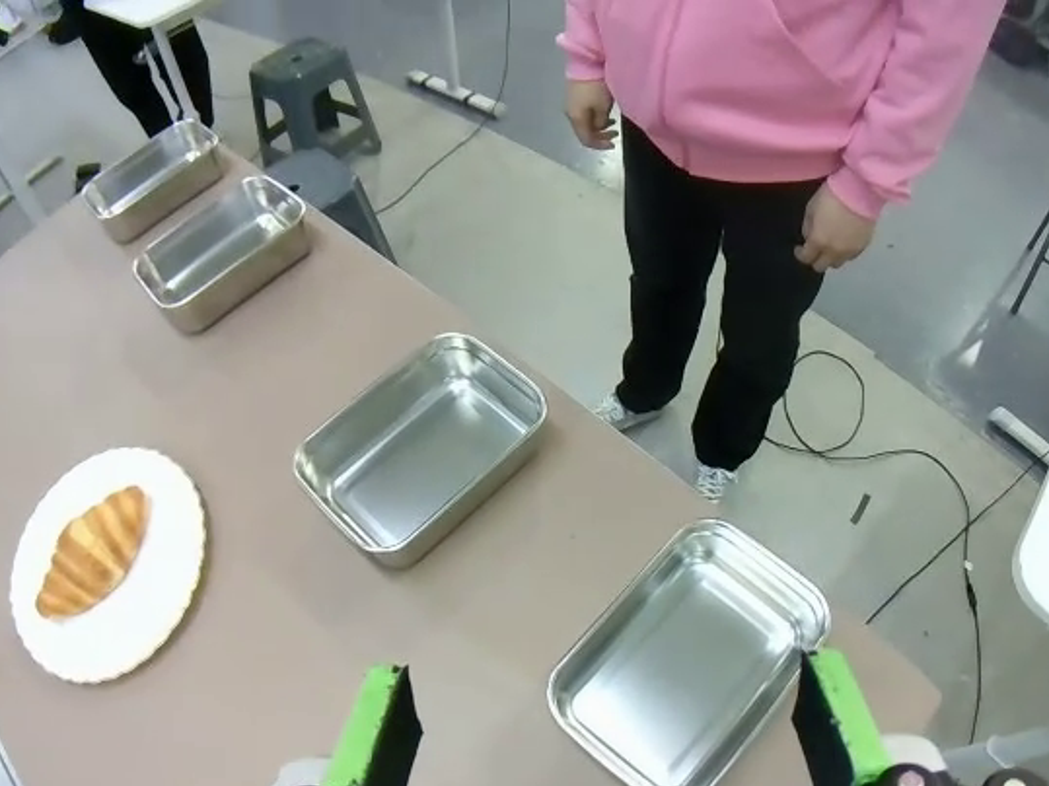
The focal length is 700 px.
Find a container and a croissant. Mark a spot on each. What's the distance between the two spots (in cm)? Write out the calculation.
Container: at (678, 676), depth ≈ 47.0 cm
Croissant: at (98, 543), depth ≈ 49.8 cm
Gap across the image ≈ 47.8 cm
Depth gap = 49.8 - 47.0 = 2.8 cm
Straight-line distance = √(gap across the image² + depth gap²) = √(47.8² + 2.8²) = 47.9 cm
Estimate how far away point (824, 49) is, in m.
0.551
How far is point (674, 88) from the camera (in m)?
0.677
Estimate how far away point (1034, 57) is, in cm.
266.5
